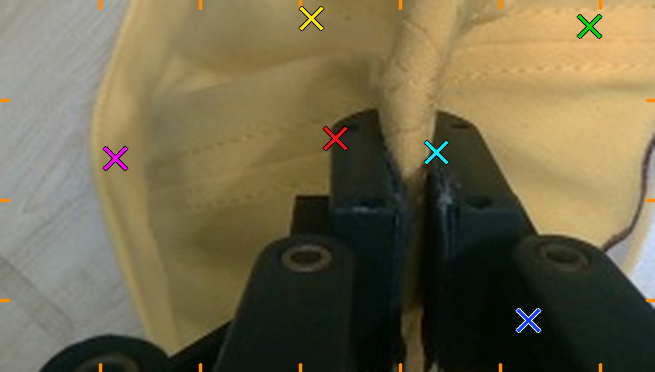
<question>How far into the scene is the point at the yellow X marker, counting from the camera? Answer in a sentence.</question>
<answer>It's about 0.150 metres away.</answer>
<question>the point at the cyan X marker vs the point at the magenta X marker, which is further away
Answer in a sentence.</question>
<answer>It would be the point at the magenta X marker.</answer>
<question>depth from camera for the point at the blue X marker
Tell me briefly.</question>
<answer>0.067 metres from the camera.</answer>
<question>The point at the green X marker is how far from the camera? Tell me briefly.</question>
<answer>Looks like 0.131 metres.</answer>
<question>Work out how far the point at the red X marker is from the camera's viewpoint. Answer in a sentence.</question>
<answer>The camera is 0.102 metres from the point at the red X marker.</answer>
